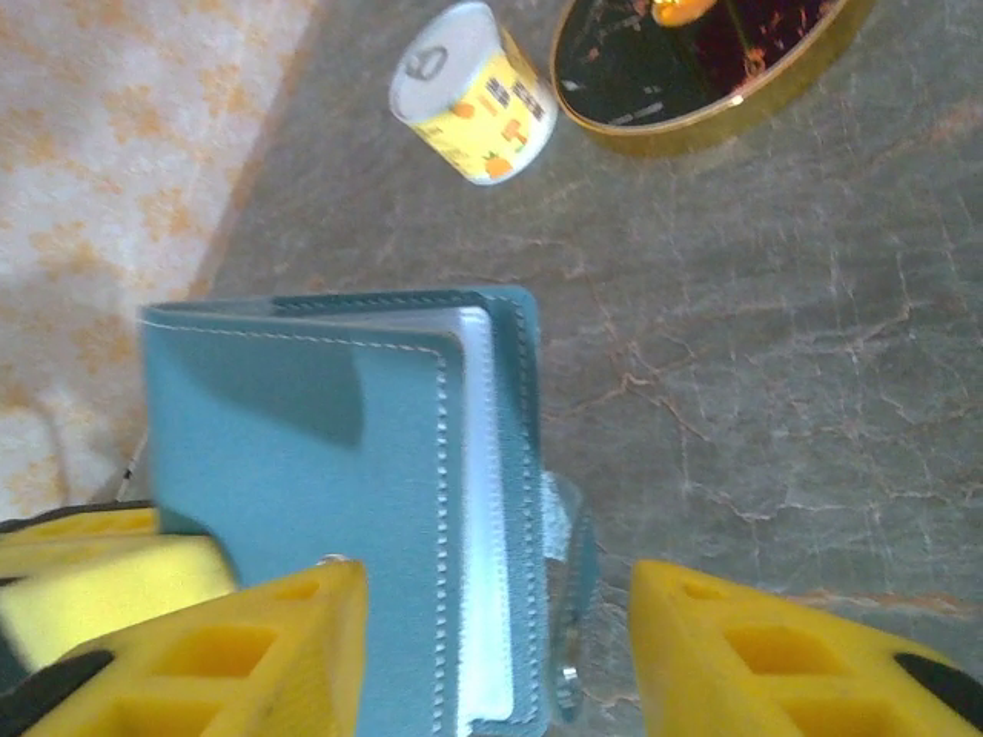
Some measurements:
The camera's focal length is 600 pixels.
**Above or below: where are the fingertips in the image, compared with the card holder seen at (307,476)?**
below

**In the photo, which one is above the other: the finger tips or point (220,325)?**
point (220,325)

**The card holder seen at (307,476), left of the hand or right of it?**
left

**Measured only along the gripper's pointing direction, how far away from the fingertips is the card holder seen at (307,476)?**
1.0 in

